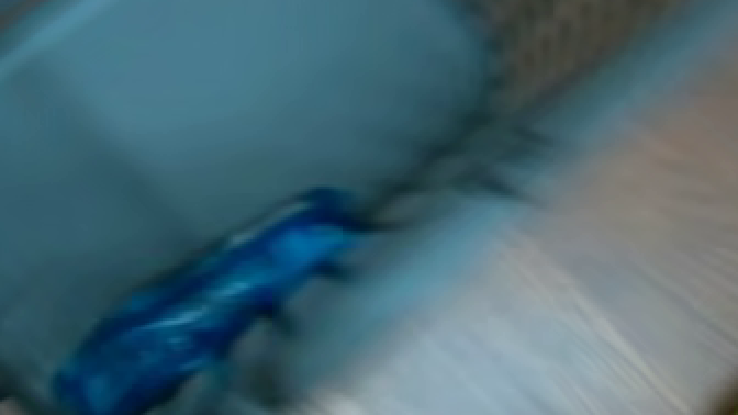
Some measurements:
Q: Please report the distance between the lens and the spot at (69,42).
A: I'd say 45.6 cm.
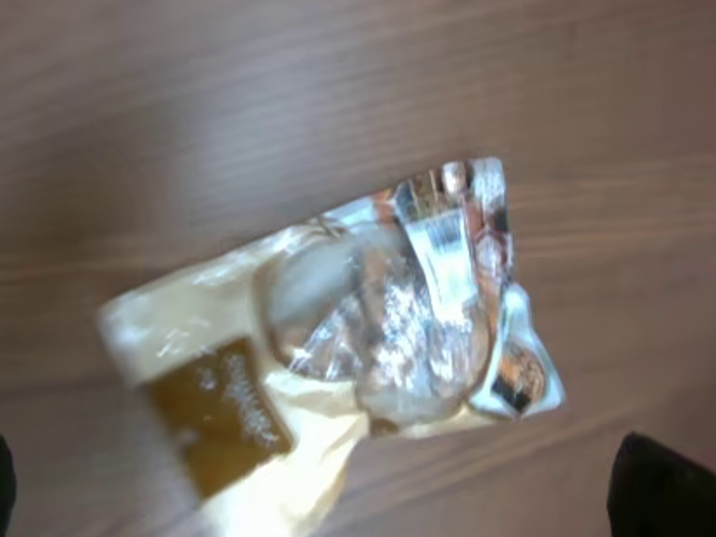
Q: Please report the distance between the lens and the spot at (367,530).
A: I'd say 38.0 cm.
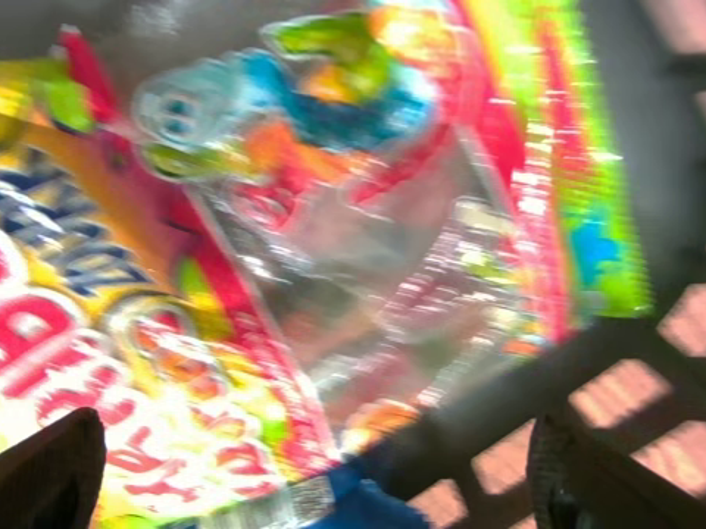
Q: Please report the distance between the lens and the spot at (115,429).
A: I'd say 13.4 cm.
